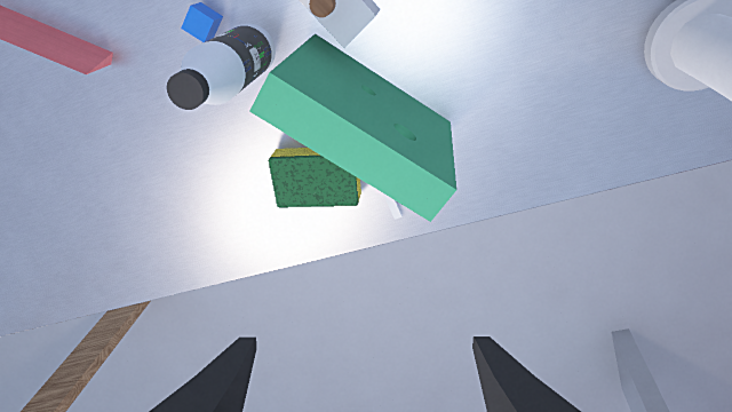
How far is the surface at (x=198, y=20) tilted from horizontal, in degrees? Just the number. 1
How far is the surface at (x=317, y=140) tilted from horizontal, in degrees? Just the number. 0
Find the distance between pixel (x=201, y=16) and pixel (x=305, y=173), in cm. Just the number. 19
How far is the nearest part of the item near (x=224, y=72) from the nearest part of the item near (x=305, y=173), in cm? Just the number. 9
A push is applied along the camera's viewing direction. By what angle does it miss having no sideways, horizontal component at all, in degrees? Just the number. 29
